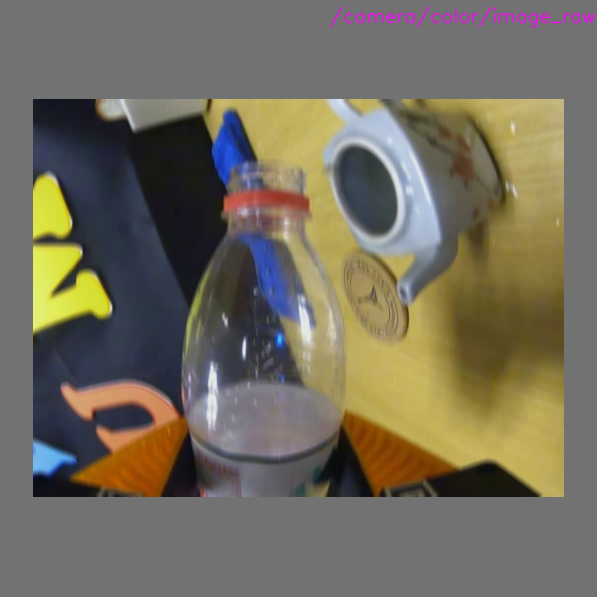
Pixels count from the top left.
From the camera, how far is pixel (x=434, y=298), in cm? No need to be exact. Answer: 23 centimeters
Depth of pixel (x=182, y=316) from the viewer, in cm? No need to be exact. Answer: 57 centimeters
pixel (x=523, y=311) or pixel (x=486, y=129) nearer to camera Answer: pixel (x=486, y=129)
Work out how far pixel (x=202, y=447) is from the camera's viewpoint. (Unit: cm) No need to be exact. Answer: 9 centimeters
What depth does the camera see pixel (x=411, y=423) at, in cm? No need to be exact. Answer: 36 centimeters
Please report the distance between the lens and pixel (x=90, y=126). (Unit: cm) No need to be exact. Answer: 42 centimeters
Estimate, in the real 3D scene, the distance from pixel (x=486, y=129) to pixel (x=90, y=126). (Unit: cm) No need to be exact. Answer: 65 centimeters
